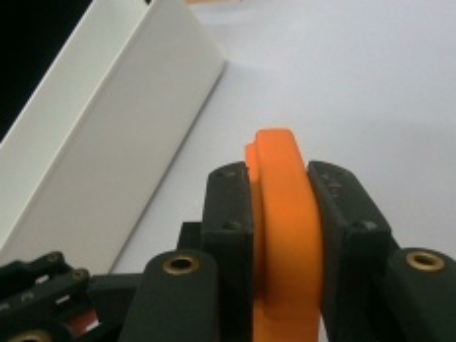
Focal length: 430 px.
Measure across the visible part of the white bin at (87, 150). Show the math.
True size ≈ 13.1 cm
Opposite edges: (25, 107), (154, 189)
Size in pixels = √((154 − 25)² + (189 − 107)²) = 153 px
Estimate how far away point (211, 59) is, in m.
0.374
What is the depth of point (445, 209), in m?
0.233
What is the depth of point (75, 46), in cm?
37.4
